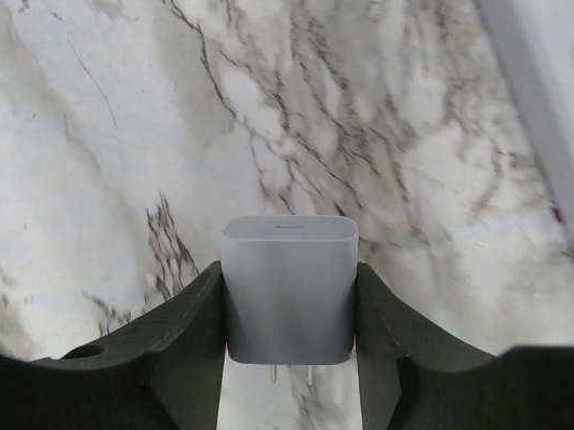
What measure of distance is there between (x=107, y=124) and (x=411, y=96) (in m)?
0.12

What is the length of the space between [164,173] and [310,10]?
88mm

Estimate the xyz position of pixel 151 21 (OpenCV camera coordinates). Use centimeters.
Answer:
(-5.3, -7.6, 16.9)

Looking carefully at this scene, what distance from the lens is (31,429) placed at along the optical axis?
0.05m

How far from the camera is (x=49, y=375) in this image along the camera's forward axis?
1.79 inches

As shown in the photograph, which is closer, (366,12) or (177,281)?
(366,12)

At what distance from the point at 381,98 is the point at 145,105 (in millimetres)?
96

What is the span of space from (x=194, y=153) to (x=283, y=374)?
0.11 meters

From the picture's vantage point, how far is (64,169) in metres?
0.18

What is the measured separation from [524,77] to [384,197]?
0.07 m

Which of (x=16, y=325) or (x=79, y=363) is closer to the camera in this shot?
(x=79, y=363)

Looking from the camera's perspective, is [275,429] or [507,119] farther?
[275,429]

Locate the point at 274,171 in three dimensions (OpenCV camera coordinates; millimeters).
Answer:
(-5, -18, 178)

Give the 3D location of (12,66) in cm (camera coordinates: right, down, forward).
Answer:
(-11.0, -6.0, 17.6)

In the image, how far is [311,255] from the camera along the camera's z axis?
125 mm

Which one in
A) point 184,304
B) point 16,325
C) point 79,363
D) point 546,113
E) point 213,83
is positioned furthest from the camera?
point 16,325

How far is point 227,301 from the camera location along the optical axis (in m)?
0.13

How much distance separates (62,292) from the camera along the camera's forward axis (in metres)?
0.20

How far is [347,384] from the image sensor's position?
197 mm

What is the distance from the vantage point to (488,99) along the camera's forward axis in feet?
0.55

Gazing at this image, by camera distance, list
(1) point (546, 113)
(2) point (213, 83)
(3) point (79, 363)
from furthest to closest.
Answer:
1. (2) point (213, 83)
2. (1) point (546, 113)
3. (3) point (79, 363)

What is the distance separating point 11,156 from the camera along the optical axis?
18.3 centimetres

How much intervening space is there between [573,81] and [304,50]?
0.10m
